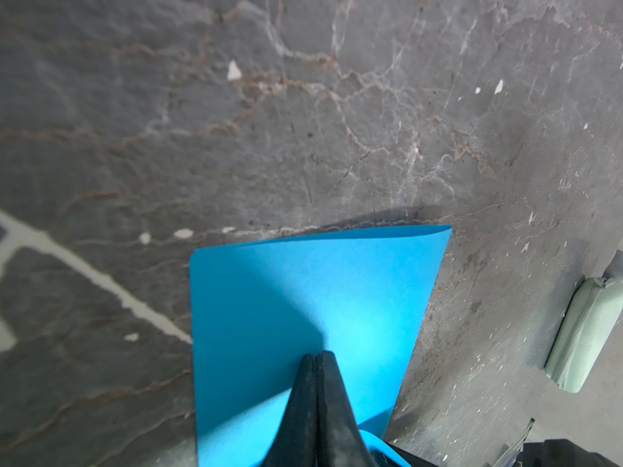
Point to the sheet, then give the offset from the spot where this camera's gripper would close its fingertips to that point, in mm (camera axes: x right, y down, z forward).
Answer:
(309, 283), offset (-2, -32, -15)

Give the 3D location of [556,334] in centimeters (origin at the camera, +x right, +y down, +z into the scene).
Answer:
(37.7, 14.5, 40.0)

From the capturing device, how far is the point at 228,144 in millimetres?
58

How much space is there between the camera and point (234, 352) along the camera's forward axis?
0.077 metres

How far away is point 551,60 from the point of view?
0.401 feet

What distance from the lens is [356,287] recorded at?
0.305 feet

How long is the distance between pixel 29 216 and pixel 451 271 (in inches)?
6.01

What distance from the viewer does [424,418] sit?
18.6 cm

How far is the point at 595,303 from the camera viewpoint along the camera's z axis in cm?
34.9

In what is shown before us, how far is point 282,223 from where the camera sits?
0.236ft

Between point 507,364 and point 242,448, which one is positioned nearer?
point 242,448

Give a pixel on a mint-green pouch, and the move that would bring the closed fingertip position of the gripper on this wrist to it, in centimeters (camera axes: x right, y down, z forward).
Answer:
(583, 336), offset (38.4, 8.9, 27.1)

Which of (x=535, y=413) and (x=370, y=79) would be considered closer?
(x=370, y=79)

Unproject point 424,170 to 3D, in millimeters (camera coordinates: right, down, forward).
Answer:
(43, -22, 97)

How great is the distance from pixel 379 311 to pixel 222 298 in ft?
0.207

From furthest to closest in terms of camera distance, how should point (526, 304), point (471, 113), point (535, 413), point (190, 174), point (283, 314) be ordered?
point (535, 413) > point (526, 304) > point (471, 113) > point (283, 314) > point (190, 174)

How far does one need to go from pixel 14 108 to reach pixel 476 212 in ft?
0.516

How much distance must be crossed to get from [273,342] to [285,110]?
0.063 meters

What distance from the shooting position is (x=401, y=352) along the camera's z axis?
0.416ft
